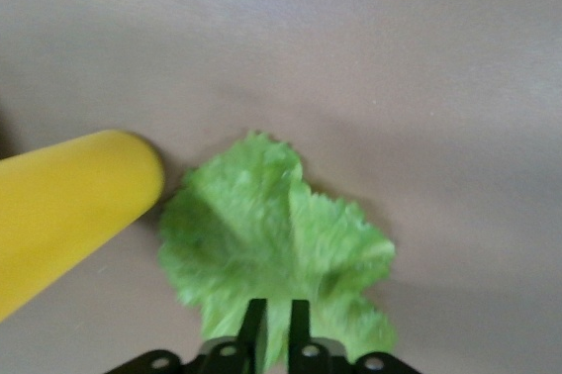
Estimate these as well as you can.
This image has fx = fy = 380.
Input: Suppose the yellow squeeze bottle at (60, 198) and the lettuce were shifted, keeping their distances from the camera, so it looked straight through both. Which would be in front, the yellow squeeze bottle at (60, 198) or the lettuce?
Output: the yellow squeeze bottle
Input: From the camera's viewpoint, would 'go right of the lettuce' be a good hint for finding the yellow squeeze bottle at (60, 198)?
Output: no
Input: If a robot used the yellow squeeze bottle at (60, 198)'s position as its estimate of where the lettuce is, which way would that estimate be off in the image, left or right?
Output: left
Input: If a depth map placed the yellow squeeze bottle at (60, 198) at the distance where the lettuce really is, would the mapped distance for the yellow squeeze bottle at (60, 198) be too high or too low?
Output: too high
